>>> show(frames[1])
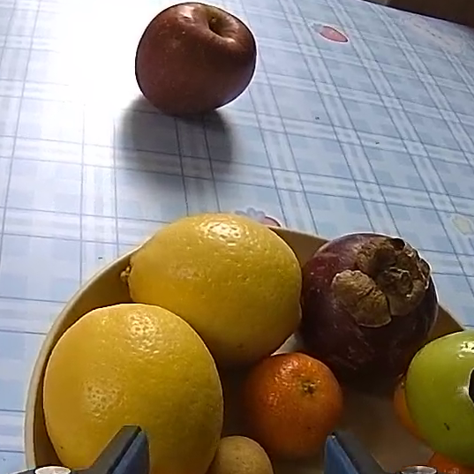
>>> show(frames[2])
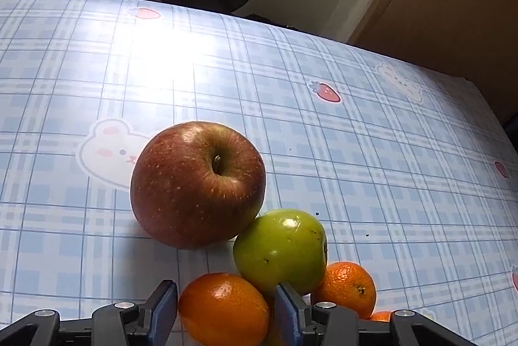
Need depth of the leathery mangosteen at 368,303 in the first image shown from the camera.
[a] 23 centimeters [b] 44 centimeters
[a] 23 centimeters
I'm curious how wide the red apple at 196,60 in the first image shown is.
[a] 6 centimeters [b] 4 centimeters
[a] 6 centimeters
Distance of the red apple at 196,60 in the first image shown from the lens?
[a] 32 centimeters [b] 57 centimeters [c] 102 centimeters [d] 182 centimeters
[a] 32 centimeters
